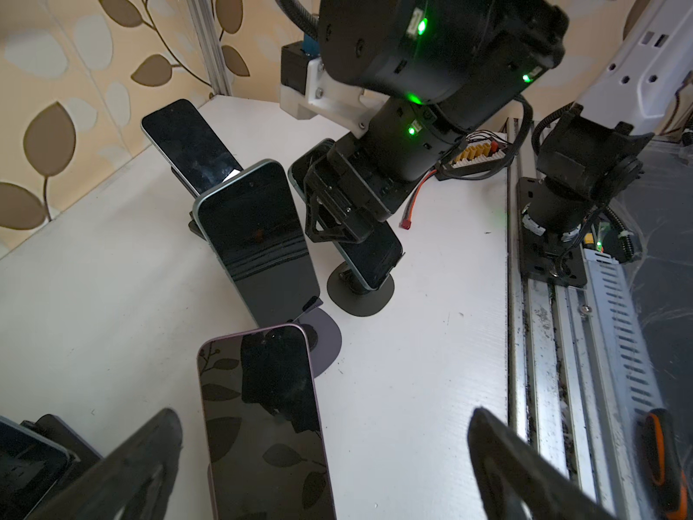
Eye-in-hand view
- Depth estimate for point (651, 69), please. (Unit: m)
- Maybe 0.282 m.
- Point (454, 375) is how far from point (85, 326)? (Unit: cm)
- 43.5 cm or so.
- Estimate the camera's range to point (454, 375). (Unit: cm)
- The depth is 31.0 cm.
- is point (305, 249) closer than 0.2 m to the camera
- No.
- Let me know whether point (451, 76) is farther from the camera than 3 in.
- Yes.
